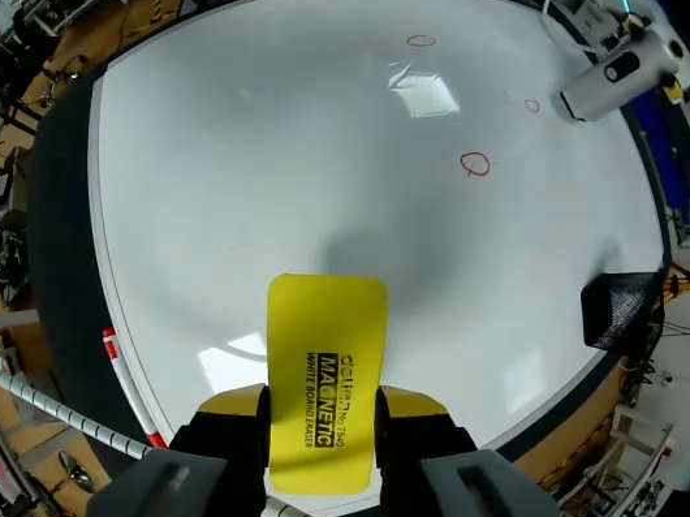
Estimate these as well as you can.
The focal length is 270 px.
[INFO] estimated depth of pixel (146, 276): 0.182 m
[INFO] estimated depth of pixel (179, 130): 0.193 m
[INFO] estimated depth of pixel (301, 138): 0.203 m
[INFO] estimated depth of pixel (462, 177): 0.215 m
